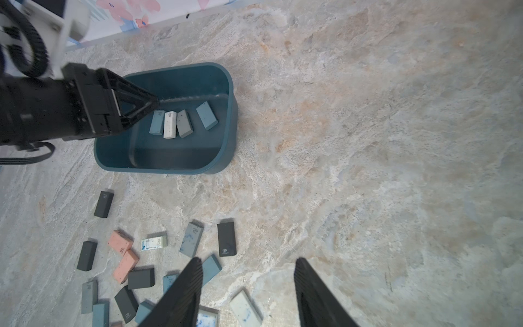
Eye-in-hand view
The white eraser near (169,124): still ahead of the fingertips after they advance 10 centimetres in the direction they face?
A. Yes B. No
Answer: A
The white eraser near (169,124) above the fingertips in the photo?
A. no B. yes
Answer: B
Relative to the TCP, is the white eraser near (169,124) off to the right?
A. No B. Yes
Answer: A
